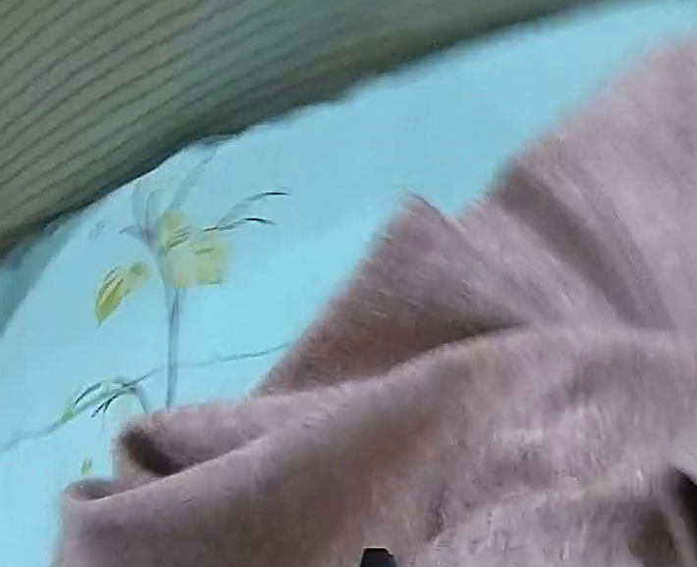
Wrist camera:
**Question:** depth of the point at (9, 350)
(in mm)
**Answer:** ~268 mm

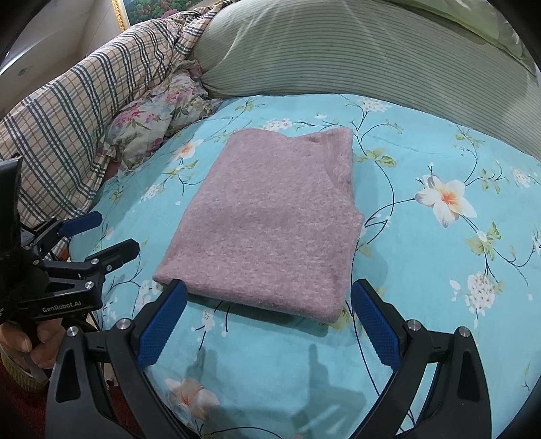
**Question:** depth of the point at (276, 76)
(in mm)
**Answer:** ~476 mm

